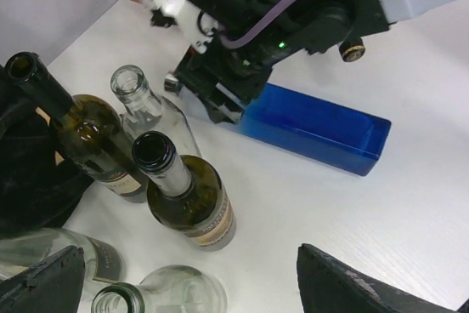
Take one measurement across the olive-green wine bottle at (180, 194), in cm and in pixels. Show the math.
Physical size ≈ 6.9 cm
Endpoints: (162, 223), (202, 159)
Size in the image = √((202 - 162)² + (223 - 159)²) = 75 px
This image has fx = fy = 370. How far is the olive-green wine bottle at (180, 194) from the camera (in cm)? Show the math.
Depth = focal length · physical size / size in the image = 370 · 6.9 / 75 = 34.0 cm
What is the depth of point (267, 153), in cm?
53.0
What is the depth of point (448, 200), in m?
0.47
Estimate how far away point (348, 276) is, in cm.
10.5
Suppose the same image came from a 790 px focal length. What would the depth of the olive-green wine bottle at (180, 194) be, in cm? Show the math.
Depth = focal length · physical size / size in the image = 790 · 6.9 / 75 = 72.7 cm
